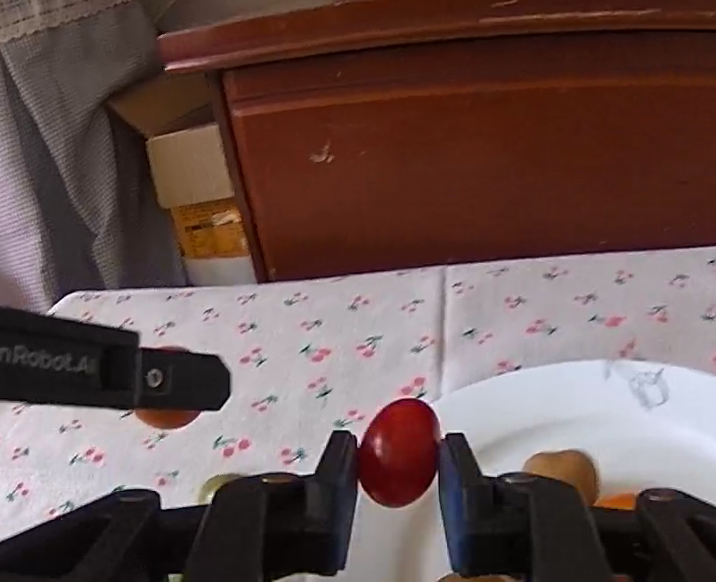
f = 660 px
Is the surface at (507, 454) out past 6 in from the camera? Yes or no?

yes

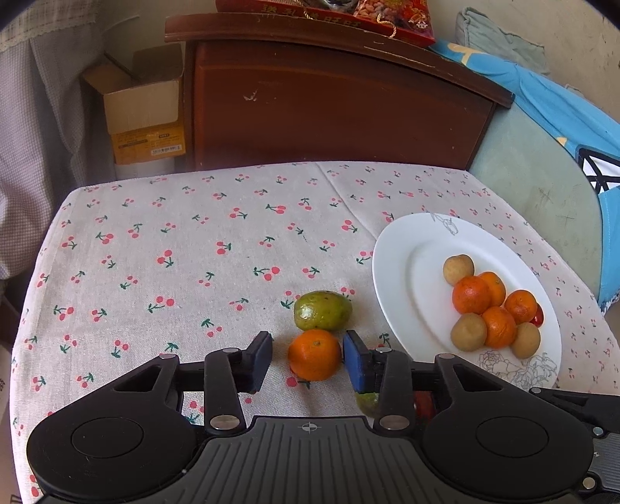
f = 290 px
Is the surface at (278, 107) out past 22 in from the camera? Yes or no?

no

